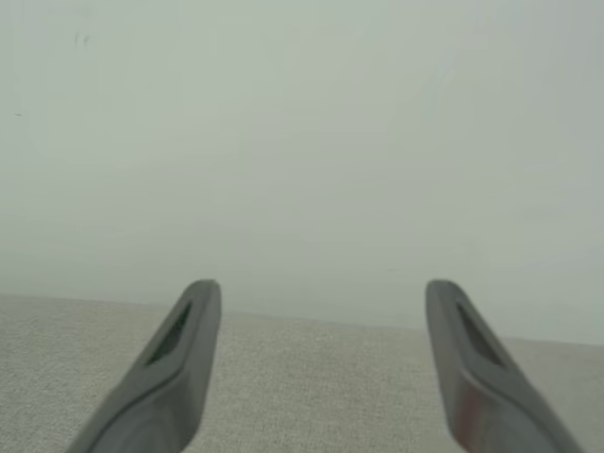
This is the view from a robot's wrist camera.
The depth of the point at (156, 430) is 2.9 inches.
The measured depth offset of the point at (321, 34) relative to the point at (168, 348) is 19.5 inches.
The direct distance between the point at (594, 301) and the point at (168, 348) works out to 25.8 inches.
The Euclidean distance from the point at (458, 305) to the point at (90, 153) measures 26.2 inches.
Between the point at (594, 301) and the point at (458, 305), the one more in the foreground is the point at (458, 305).
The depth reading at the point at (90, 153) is 26.8 inches.
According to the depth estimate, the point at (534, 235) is 24.0 inches from the camera.
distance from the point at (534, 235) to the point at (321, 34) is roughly 13.2 inches
